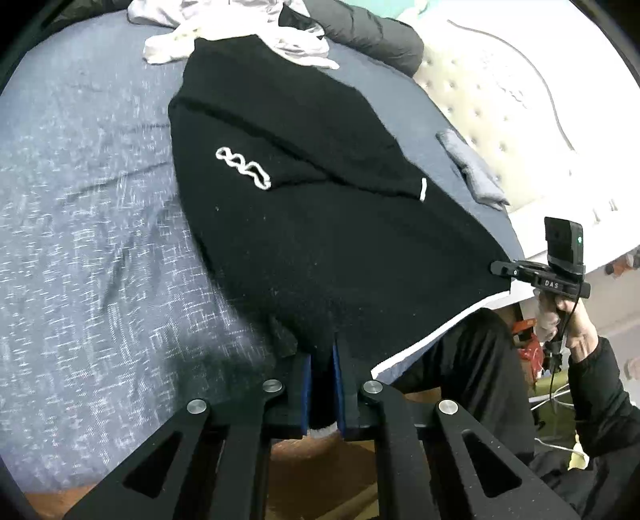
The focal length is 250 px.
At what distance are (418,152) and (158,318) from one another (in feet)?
2.171

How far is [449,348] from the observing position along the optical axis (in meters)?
0.360

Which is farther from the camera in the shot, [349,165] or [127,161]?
[349,165]

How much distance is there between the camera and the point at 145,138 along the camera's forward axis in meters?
0.205

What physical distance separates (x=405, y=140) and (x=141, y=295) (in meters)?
0.650

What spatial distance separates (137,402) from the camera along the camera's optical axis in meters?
0.132

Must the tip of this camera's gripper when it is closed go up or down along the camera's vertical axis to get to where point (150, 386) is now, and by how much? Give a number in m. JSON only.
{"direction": "down", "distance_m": 0.054}

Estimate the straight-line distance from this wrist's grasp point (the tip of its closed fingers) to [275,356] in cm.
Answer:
9.1

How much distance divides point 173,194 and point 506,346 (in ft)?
1.675

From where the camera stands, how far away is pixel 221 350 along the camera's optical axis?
181 millimetres

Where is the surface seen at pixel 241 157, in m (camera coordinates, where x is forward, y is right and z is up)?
(0.235, -0.086, 0.123)

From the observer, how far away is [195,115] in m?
0.236

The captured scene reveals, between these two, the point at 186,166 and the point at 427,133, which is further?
the point at 427,133

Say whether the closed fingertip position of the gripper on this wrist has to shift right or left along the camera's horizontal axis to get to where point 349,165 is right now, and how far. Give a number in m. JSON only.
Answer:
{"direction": "right", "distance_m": 0.040}

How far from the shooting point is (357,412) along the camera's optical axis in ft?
0.218

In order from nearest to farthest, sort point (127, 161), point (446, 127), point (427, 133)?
point (127, 161) → point (427, 133) → point (446, 127)

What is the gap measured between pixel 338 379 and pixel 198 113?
332 millimetres

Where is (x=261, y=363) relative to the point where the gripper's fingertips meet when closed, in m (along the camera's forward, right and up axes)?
(0.064, -0.051, -0.042)

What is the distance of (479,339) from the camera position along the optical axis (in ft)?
1.102

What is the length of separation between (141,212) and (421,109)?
3.156ft

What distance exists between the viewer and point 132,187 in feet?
0.610

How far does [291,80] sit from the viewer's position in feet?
1.174

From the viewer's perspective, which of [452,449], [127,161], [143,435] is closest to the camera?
[452,449]

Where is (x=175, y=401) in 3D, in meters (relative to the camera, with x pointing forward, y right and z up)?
(0.147, -0.113, -0.100)

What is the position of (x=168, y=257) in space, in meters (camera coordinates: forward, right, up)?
(0.186, -0.134, 0.013)

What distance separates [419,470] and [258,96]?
411 millimetres

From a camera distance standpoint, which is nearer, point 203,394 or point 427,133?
point 203,394
